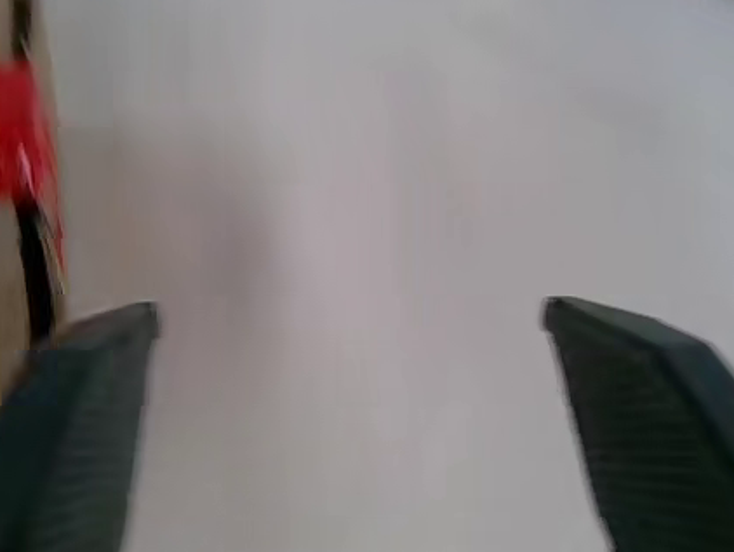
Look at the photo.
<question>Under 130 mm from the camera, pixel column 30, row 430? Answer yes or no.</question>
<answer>yes</answer>
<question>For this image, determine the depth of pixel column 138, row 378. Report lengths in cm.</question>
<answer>Looking through the camera, pixel column 138, row 378 is about 8.9 cm away.</answer>
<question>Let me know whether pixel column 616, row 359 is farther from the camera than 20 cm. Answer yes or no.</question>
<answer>no</answer>
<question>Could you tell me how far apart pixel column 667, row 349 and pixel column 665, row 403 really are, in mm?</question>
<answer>The 3D distance between pixel column 667, row 349 and pixel column 665, row 403 comes to 7 mm.</answer>
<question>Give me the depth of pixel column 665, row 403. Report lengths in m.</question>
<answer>The range from the camera to pixel column 665, row 403 is 0.072 m.</answer>
